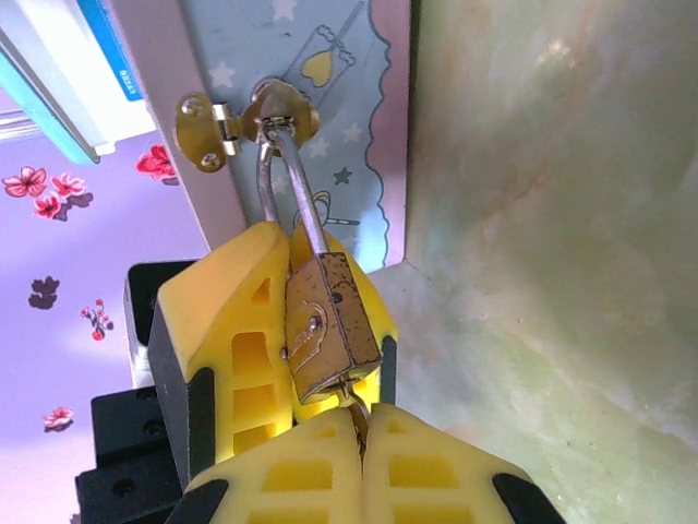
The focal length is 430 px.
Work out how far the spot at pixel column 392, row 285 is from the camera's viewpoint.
21.3 centimeters
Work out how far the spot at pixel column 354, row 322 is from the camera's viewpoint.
8.9 centimeters
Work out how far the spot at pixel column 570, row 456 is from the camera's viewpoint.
11.2 centimeters
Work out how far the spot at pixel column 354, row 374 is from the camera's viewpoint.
9.0 centimeters
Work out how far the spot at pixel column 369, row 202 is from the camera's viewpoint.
15.6 centimeters
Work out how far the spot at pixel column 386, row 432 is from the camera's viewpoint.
7.8 centimeters
